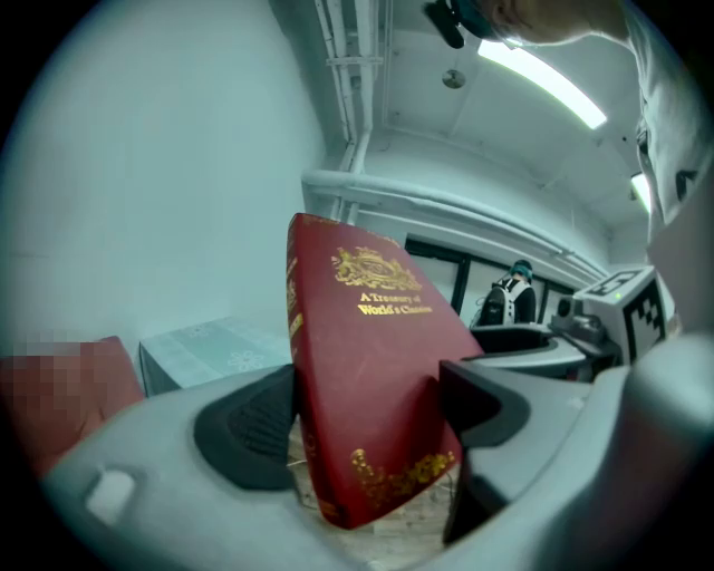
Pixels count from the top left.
Question: Give me the difference in range between the spot at x=445, y=291 and the book at x=363, y=379, the first being farther. In inches, please.
Answer: 87.9 inches.

Question: dist the spot at x=292, y=311 to the book at x=363, y=379 (inches)?
Answer: 2.2 inches.

Question: How far away from the viewer does the spot at x=292, y=311 sit (inches)?
Answer: 3.9 inches.

Question: Please report the distance between the lens and the spot at x=415, y=192. In inches, please.
Answer: 54.9 inches.

Question: The spot at x=418, y=429 nearer to the lens than the spot at x=384, y=192? Return a boolean.
Answer: True

Question: Tell me if the spot at x=318, y=404 is nearer to the camera than 5.8 inches. Return a boolean.
Answer: True

Question: What distance is the spot at x=389, y=381 from the camera at (inches)?
Answer: 3.3 inches.

